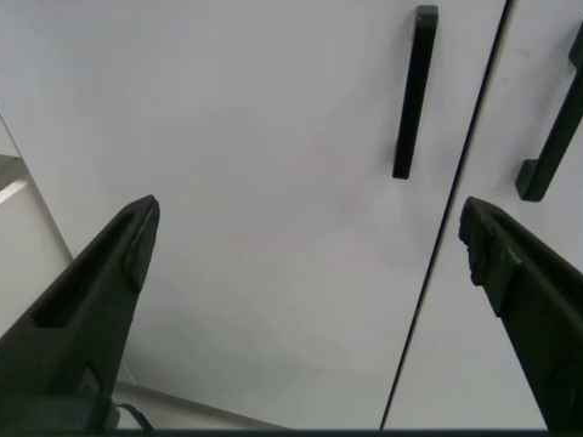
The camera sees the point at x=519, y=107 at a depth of 9.2 in.
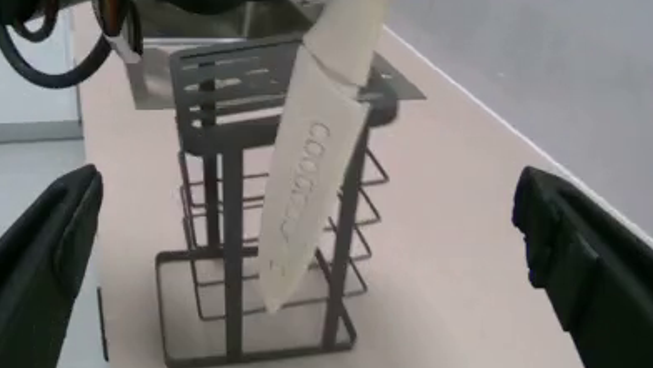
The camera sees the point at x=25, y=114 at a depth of 65.8 in.
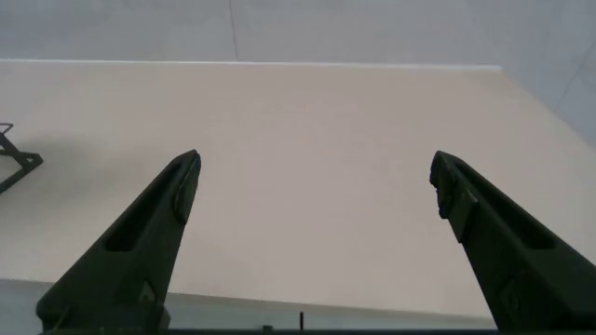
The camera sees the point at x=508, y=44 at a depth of 26.5 in.
